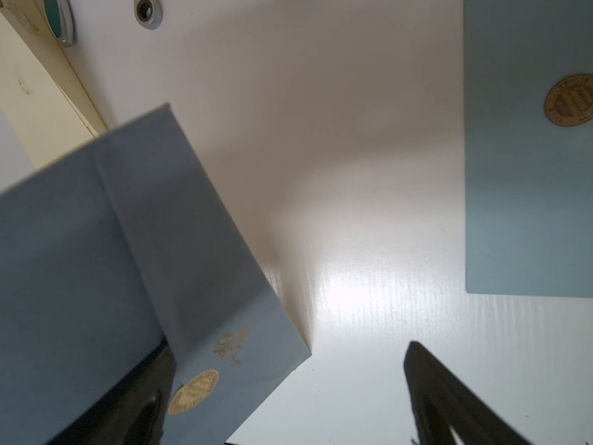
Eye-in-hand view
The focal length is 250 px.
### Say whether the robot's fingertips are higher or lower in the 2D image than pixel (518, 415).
Higher.

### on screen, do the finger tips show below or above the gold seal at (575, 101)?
Below.

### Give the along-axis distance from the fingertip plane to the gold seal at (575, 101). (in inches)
4 inches.

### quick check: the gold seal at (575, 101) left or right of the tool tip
Right.

